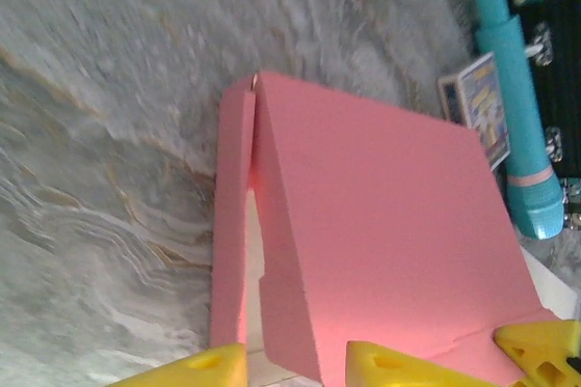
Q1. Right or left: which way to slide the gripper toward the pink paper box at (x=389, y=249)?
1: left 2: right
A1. 2: right

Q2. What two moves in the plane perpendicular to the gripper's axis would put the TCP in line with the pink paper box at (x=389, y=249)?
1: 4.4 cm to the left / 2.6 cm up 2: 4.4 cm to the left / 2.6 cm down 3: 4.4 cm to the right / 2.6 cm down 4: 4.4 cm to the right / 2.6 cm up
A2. 3: 4.4 cm to the right / 2.6 cm down

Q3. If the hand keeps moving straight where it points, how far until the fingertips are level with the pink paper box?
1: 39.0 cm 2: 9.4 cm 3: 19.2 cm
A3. 2: 9.4 cm

